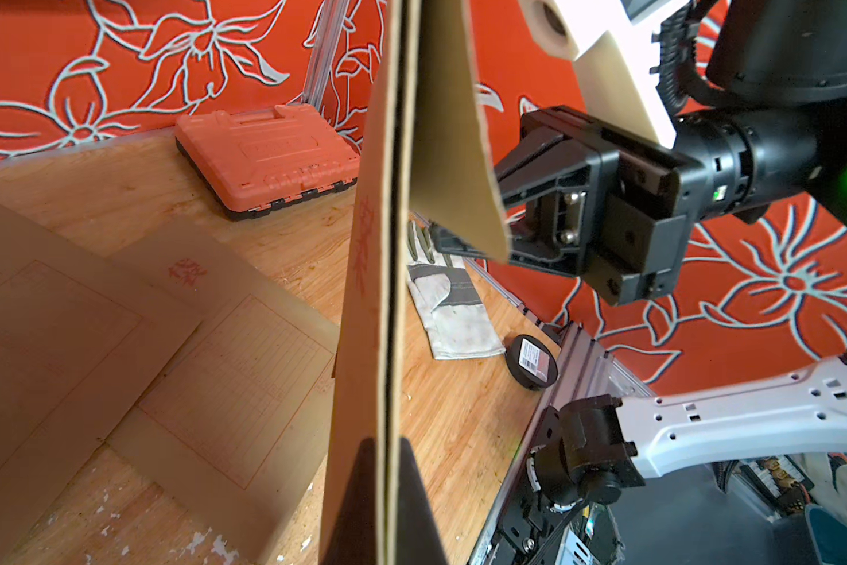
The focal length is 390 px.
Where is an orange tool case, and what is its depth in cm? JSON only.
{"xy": [272, 157], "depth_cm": 62.7}
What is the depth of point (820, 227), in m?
0.497
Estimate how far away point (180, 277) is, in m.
0.490
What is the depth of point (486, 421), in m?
0.529
